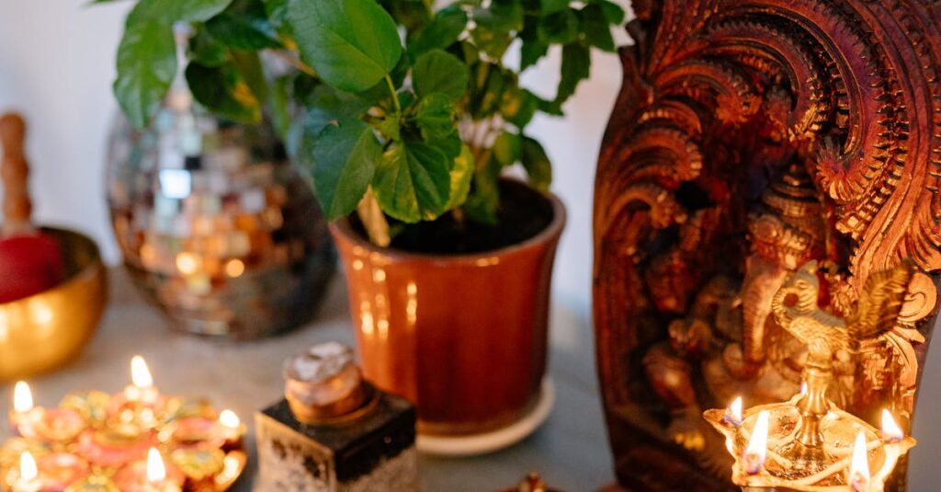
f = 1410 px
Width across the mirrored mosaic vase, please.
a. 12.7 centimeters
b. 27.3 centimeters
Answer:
a
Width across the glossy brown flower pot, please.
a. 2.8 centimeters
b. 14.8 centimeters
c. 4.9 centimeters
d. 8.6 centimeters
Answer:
b
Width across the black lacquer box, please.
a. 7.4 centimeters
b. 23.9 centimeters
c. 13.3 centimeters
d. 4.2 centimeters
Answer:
a
